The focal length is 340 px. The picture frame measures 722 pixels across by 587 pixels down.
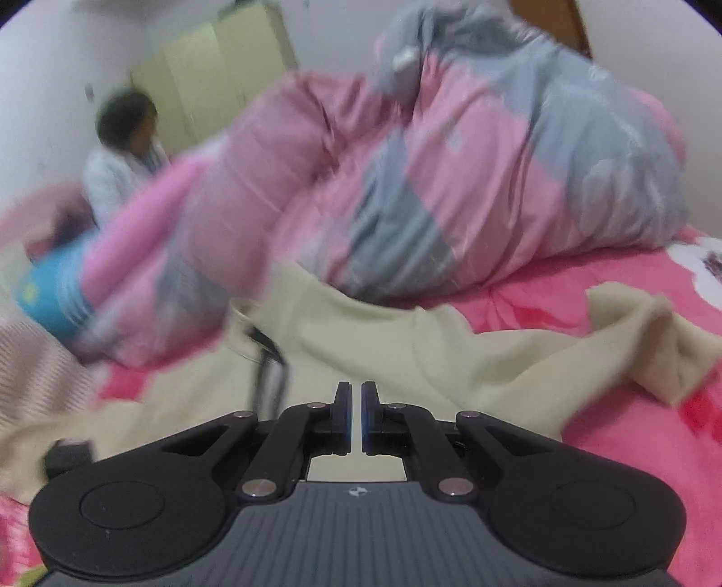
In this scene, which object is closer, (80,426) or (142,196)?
(80,426)

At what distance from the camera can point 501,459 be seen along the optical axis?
64 millimetres

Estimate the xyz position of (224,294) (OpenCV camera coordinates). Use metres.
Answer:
(-0.197, -0.023, 0.469)

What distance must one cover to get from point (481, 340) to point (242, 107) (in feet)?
6.780

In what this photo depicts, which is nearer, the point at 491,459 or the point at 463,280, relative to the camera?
the point at 491,459

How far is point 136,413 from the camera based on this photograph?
34.6 cm

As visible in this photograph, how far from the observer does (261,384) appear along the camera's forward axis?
14.29 inches

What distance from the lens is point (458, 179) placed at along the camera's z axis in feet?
1.134

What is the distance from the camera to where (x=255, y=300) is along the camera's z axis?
1.547 feet

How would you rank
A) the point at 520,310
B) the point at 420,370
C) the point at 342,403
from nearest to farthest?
the point at 342,403, the point at 420,370, the point at 520,310

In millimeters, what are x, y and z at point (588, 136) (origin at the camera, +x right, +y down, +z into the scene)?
(294, -222, 312)

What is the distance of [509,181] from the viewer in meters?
0.341

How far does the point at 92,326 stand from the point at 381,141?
2.011 feet

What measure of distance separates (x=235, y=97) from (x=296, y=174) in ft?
5.775

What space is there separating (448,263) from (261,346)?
24.8 cm

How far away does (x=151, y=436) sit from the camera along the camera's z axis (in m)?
0.324

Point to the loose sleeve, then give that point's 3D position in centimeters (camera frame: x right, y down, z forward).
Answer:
(641, 343), at (19.9, 2.4, 17.4)

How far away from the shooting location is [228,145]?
16.58 inches
